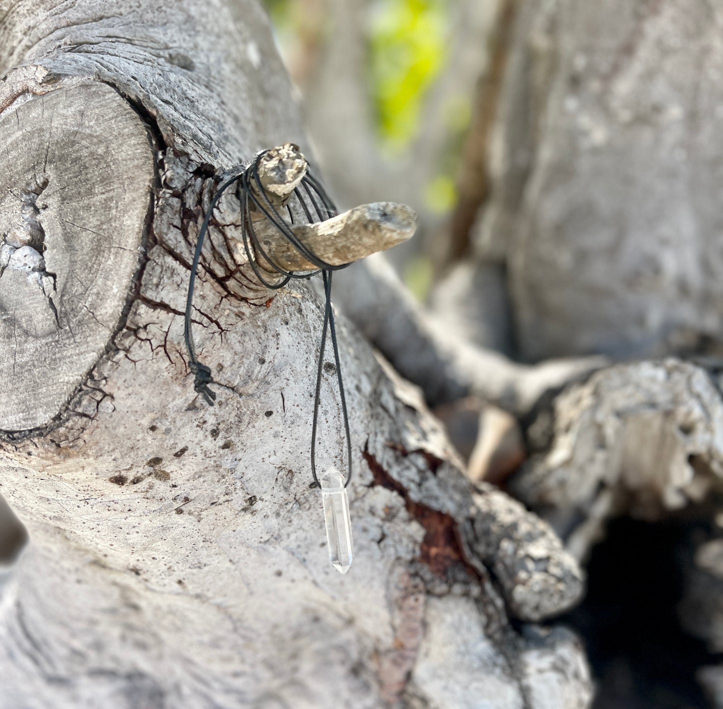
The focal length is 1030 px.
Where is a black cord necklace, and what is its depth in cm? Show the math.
Location: (325, 269)
Opposite edges: (256, 156), (339, 569)
Span in pixels = sqrt((339 - 256)**2 + (569 - 156)**2) = 421 px
Physical span ~ 15.7 cm
Depth = focal length * physical span / span in pixels = 1030 * 15.7 / 421 = 38.4 cm
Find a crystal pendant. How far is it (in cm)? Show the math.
Location: (337, 519)
Opposite edges: (331, 468), (342, 573)
Span in pixels = sqrt((342 - 331)**2 + (573 - 468)**2) = 106 px
Physical span ~ 4.3 cm
Depth = focal length * physical span / span in pixels = 1030 * 4.3 / 106 = 41.8 cm
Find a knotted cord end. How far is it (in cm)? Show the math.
Location: (203, 382)
Opposite edges: (195, 362), (212, 406)
Span in pixels = sqrt((212 - 195)**2 + (406 - 362)**2) = 47 px
Physical span ~ 1.7 cm
Depth = focal length * physical span / span in pixels = 1030 * 1.7 / 47 = 37.3 cm
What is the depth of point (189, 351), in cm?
37.8
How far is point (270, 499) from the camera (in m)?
0.433
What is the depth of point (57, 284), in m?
0.373
